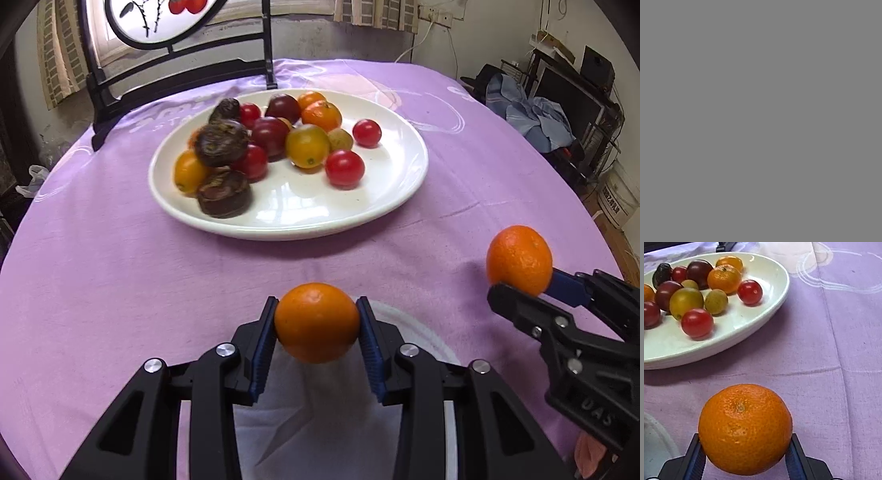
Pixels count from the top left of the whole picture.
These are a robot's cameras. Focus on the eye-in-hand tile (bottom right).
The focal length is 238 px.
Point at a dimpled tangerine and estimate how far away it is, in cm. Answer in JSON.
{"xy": [744, 429], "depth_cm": 10.0}
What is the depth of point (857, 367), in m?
0.19
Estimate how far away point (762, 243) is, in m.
0.40
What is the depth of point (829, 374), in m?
0.19
